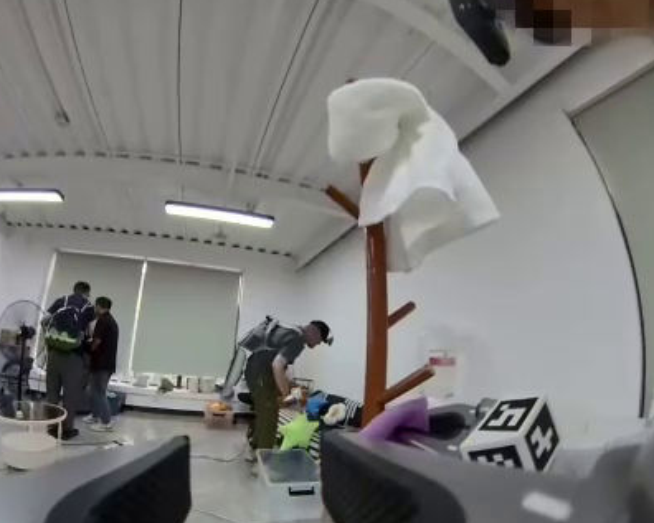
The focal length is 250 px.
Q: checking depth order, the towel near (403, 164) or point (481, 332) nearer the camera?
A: The towel near (403, 164).
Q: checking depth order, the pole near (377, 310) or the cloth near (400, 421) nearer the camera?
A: The cloth.
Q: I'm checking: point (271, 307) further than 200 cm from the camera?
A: yes
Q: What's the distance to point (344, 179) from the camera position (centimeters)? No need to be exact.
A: Close to 270 cm.
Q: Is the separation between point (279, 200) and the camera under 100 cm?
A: no
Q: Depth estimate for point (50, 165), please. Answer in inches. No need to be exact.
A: About 62 in from the camera.
